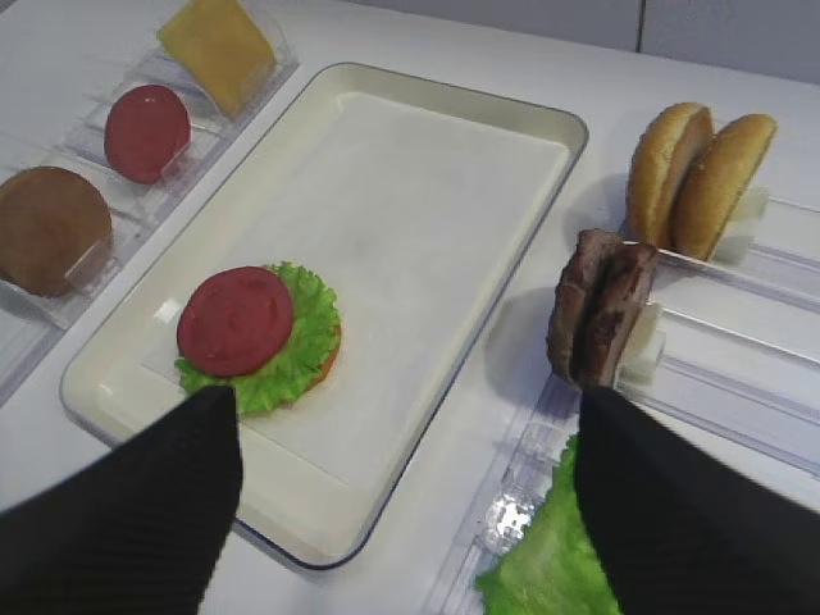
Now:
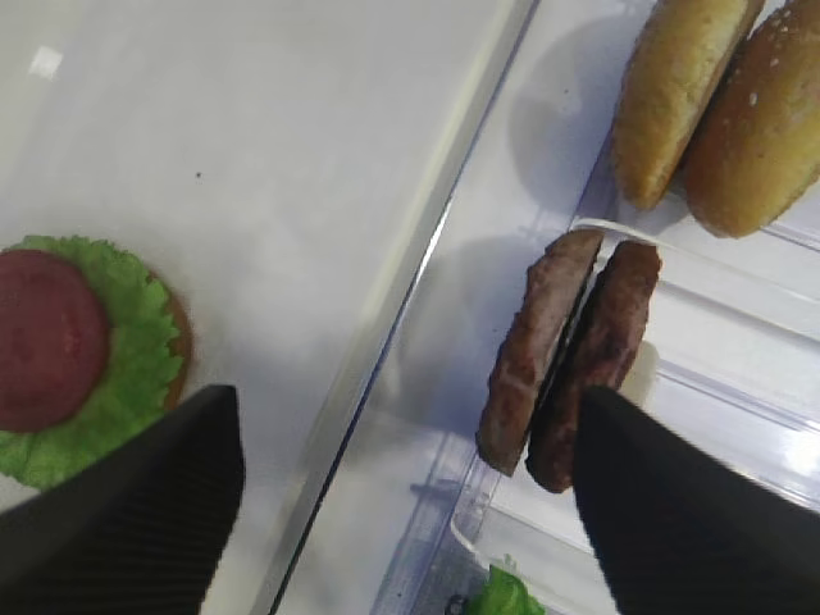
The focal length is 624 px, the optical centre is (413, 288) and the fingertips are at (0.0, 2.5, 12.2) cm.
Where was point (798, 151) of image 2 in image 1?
[729, 184]
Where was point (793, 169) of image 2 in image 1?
[727, 194]
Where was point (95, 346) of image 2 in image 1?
[284, 325]
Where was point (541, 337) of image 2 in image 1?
[587, 256]
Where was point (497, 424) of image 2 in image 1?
[561, 311]
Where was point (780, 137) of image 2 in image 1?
[717, 178]
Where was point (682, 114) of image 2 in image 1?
[661, 167]
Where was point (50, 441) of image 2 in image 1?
[237, 386]
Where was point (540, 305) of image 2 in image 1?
[586, 243]
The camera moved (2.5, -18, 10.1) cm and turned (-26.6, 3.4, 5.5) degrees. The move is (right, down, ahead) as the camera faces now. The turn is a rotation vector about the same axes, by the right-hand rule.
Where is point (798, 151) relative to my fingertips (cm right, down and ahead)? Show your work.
Same point in image 1: (729, 184)
Lens distortion: small
Corrected for the turn = (729, 184) rotated by (26.6, -3.4, -5.5) degrees = (720, -194)
Shift in y = -194 - 151 = -345 px
Pixels from centre = -194 - 288 = -482 px
Depth = (focal length × move down - pixels from centre × move ahead) / shift = (624 × (-18) - (-482) × 10.1) / (-345) = (-11232 - (-4868.2)) / (-345) = -6363.8 / (-345) = 18.4 cm
Right of the camera = (x - centre x) × depth / focal length = (798 - 413) × 18.4 / 624 = 11.4 cm
Down from the camera = (y - centre y) × depth / focal length = (151 - 288) × 18.4 / 624 = -4.0 cm
From the fingertips = (right, down, depth) - fingertips = (11.4, -4.0, 18.4) - (0.0, 2.5, 12.2) = (11.4, -6.5, 6.2) cm
Would closing now pinch that exact spot? no
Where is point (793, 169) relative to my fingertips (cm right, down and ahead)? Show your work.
Same point in image 1: (727, 194)
Lens distortion: small
Corrected for the turn = (727, 194) rotated by (26.6, -3.4, -5.5) degrees = (716, -180)
Shift in y = -180 - 169 = -349 px
Pixels from centre = -180 - 288 = -468 px
Depth = (focal length × move down - pixels from centre × move ahead) / shift = (624 × (-18) - (-468) × 10.1) / (-349) = (-11232 - (-4726.8)) / (-349) = -6505.2 / (-349) = 18.6 cm
Right of the camera ≈ 11.2 cm
Down from the camera ≈ -3.5 cm
From the fingertips = (right, down, depth) - fingertips = (11.2, -3.5, 18.6) - (0.0, 2.5, 12.2) = (11.2, -6.0, 6.4) cm
Would closing now pinch that exact spot? no
